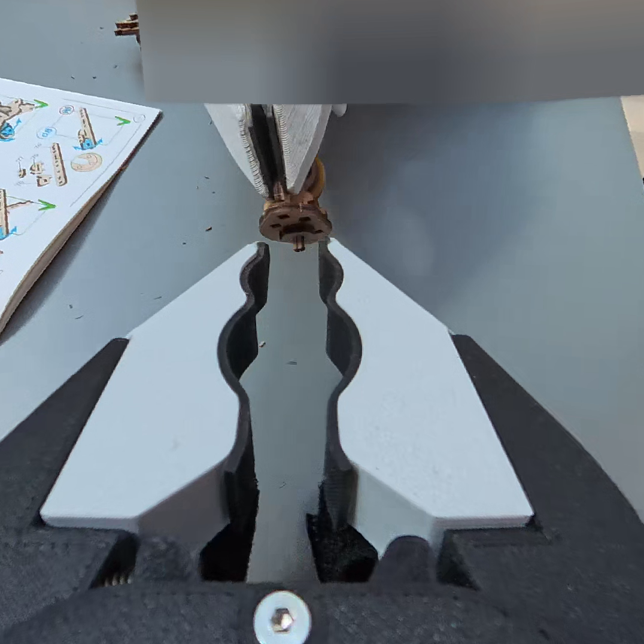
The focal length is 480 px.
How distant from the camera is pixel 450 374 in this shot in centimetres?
8.8

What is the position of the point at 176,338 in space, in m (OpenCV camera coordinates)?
(-0.029, 0.003, 0.094)

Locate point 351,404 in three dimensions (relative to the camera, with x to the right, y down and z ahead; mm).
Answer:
(5, 13, 82)

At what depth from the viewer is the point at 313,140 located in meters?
0.142

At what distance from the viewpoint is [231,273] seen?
114 millimetres

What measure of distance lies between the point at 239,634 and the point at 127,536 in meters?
0.021

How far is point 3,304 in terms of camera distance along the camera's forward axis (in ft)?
0.600

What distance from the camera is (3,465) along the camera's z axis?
0.070 metres

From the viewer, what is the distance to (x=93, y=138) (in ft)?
0.791

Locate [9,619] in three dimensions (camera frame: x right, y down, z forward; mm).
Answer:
(-35, 33, 55)

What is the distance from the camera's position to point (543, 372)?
192 mm

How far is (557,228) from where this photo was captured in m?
0.229

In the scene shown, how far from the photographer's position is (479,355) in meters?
0.093
